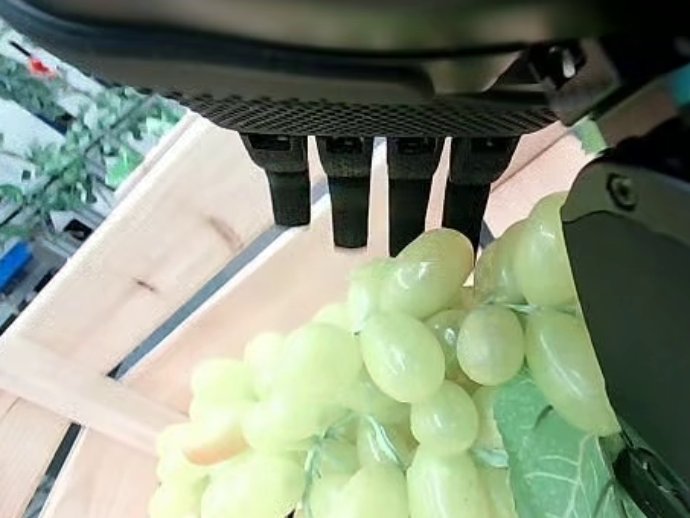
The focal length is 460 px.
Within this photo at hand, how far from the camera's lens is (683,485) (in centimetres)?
7.1

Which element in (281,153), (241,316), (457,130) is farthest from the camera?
(241,316)

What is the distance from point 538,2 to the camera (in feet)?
0.15

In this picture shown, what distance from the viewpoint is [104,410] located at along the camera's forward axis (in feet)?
1.04

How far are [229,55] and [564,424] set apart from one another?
3.46 inches

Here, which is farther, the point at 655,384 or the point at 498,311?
the point at 498,311

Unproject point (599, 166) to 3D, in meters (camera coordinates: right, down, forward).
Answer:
(0.035, -0.012, 0.062)

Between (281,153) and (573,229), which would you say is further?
(281,153)

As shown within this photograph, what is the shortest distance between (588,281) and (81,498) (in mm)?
324

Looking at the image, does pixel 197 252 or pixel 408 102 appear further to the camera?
pixel 197 252

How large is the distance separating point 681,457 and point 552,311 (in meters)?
0.04

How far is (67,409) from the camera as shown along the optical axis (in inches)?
12.17

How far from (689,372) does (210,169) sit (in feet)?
0.80

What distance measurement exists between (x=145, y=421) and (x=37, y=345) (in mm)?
88

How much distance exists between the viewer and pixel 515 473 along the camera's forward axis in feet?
0.30

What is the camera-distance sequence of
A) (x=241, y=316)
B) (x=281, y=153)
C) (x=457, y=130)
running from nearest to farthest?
(x=457, y=130) → (x=281, y=153) → (x=241, y=316)

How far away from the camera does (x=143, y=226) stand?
280 millimetres

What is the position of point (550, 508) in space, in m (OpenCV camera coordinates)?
(0.040, 0.048, 0.087)

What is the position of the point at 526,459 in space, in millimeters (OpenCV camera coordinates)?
(37, 41, 91)

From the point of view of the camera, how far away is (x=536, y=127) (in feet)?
0.26

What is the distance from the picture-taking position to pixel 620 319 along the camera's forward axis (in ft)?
0.22

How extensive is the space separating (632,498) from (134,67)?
0.11 m

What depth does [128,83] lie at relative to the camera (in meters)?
0.07
